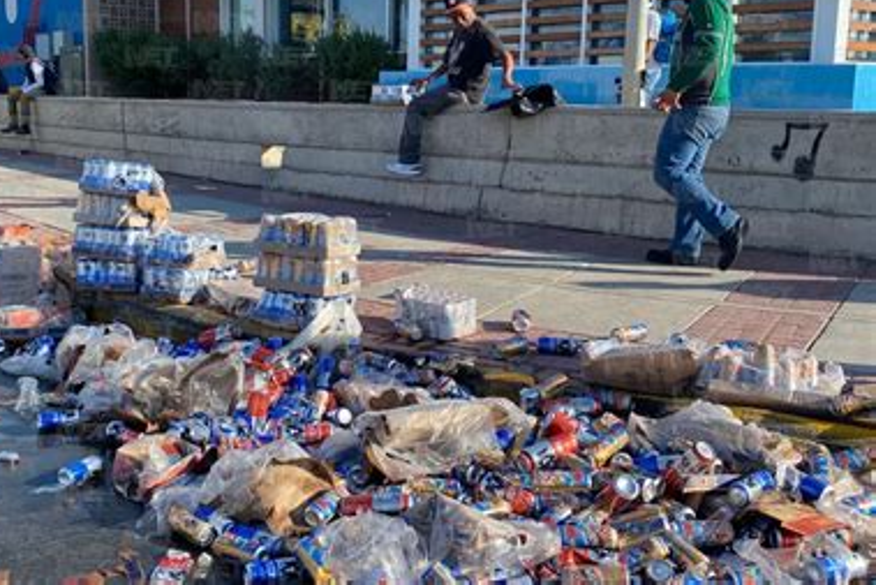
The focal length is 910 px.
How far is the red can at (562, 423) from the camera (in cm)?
391.8
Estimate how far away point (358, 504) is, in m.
3.447
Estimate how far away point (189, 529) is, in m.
3.444
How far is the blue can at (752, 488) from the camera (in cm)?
333.0
